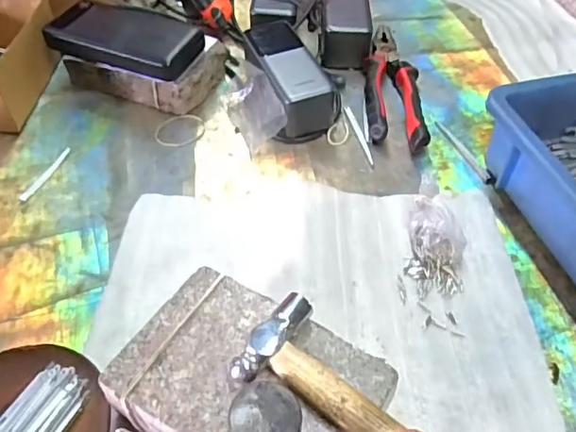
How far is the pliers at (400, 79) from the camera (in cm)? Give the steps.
Opposite edges: (387, 26), (410, 153)
True span across the line of sight ≈ 14.3 cm
Span in the image = sqrt((410 - 387)^2 + (153 - 26)^2) = 129 px
Focal length ≈ 530 px
Distance from the camera = focal length * true span / span in the image = 530 * 14.3 / 129 = 58.8 cm
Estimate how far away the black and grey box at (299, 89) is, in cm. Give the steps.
Opposite edges: (267, 22), (314, 138)
True span across the line of sight ≈ 13.2 cm
Span in the image = sqrt((314 - 267)^2 + (138 - 22)^2) = 125 px
Distance from the camera = focal length * true span / span in the image = 530 * 13.2 / 125 = 56.0 cm
